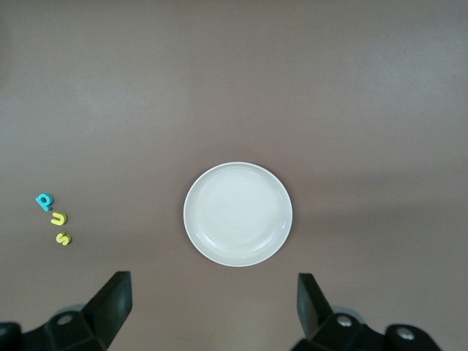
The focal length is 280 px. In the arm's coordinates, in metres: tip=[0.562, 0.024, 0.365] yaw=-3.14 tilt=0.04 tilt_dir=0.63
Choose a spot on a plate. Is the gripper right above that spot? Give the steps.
Plate: at (238, 208)
Spot straight below the gripper: (235, 181)
Offset right in the picture: about 0.004 m
Offset up in the picture: about -0.052 m
Picture right, in the arm's axes = (cos(yaw), sin(yaw)) = (cos(-3.14), sin(-3.14)) = (-1.000, -0.002)
Picture up, in the arm's axes = (-sin(yaw), cos(yaw)) = (0.002, -1.000)
Move = offset right * picture right + offset up * picture up = 0.004 * (-1.000, -0.002) + (-0.052) * (0.002, -1.000) = (-0.004, 0.052) m
New position = tip + move = (0.562, 0.024) + (-0.004, 0.052) = (0.558, 0.076) m
Length of the move = sqrt((-0.004)^2 + 0.052^2) = 0.052 m
Lined up (within 0.02 m)? 0.052 >= 0.02, so no
